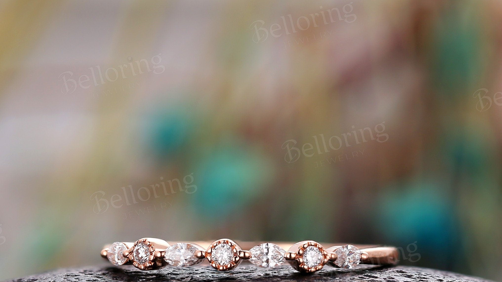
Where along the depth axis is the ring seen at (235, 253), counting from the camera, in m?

0.052 meters

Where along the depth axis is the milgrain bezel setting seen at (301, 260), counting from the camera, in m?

0.052 meters

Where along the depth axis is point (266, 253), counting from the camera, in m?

0.052 meters

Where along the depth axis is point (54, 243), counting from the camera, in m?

0.077 meters

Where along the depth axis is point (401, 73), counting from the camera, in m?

0.077 meters

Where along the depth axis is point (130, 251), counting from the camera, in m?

0.053 meters

